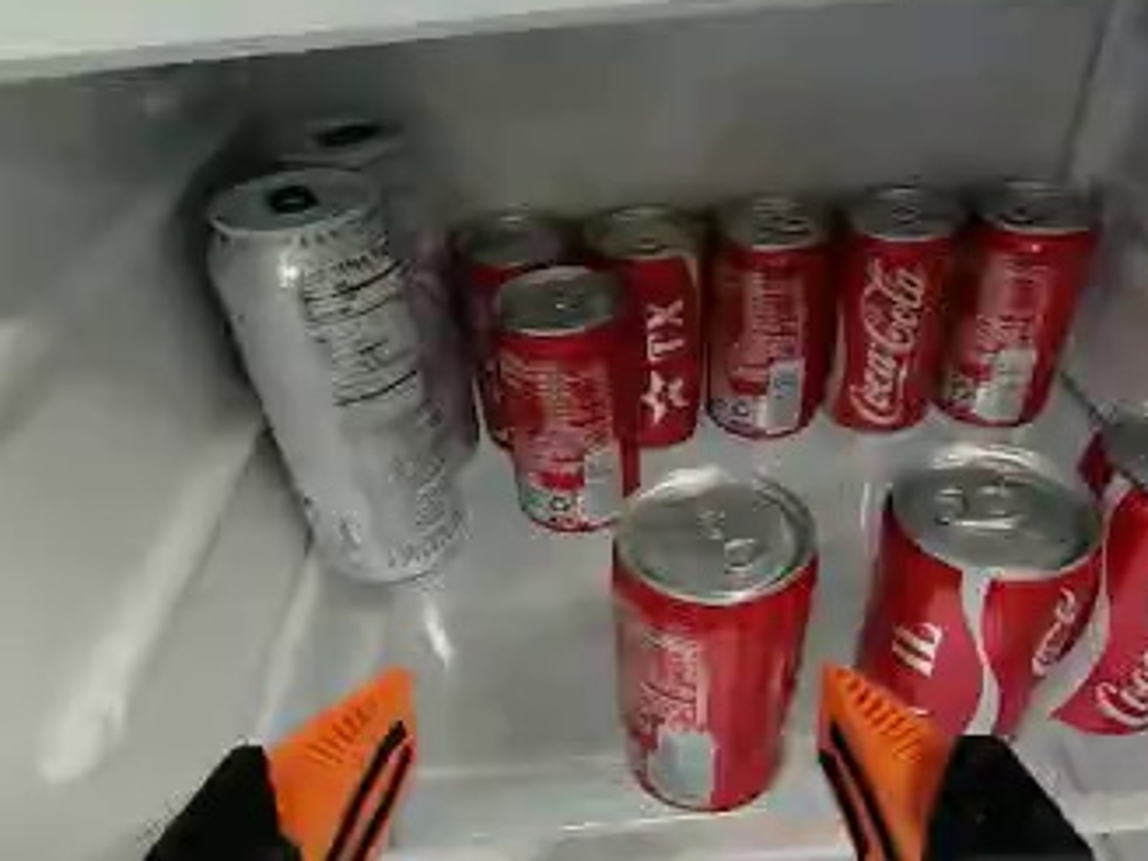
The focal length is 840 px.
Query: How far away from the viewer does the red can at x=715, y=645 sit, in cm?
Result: Approximately 21.7 centimetres.
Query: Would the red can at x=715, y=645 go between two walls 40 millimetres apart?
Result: No.
